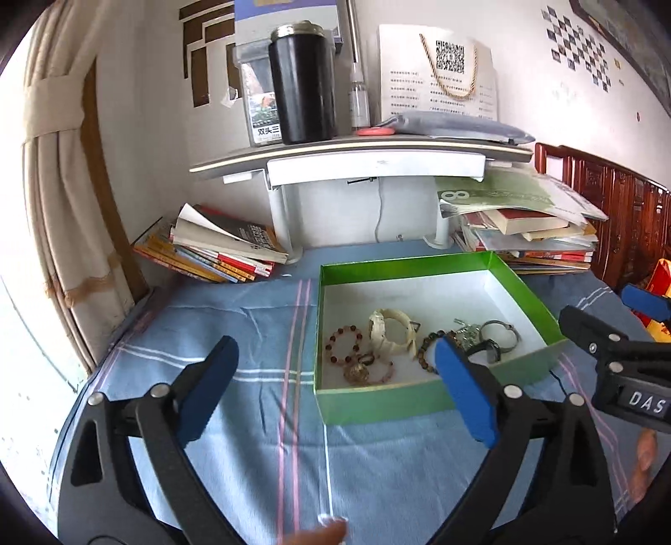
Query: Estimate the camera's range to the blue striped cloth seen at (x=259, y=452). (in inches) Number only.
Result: 8.0
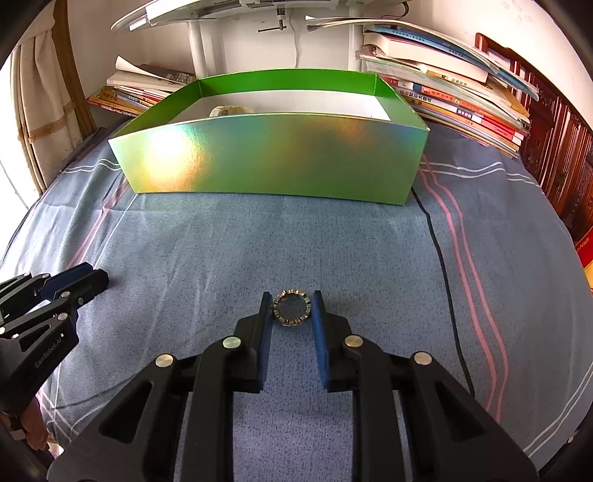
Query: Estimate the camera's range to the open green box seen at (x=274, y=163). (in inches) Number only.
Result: 6.4
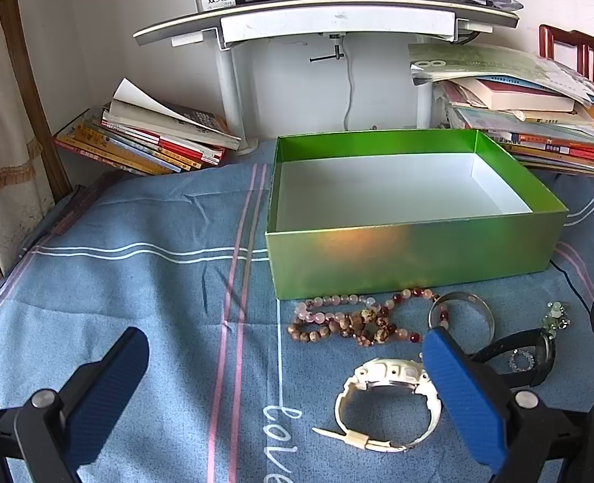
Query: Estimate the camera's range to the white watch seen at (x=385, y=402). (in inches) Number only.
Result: 8.0
